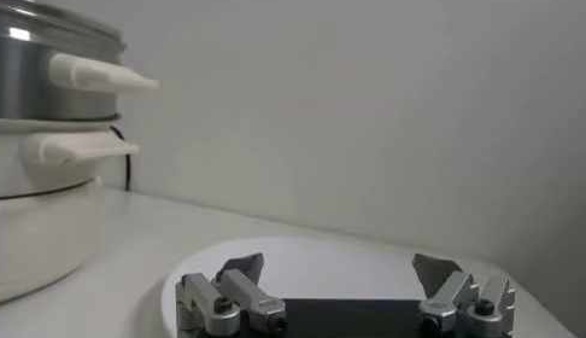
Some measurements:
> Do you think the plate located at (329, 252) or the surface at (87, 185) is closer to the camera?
The surface at (87, 185).
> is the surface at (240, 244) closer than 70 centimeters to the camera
Yes.
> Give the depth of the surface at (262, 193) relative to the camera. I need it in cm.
Around 67.2 centimeters.
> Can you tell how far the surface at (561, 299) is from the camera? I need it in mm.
Around 645 millimeters.
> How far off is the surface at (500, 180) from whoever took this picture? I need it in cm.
Around 62.3 centimeters.
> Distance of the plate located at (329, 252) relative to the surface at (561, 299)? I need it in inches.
Around 17.9 inches.
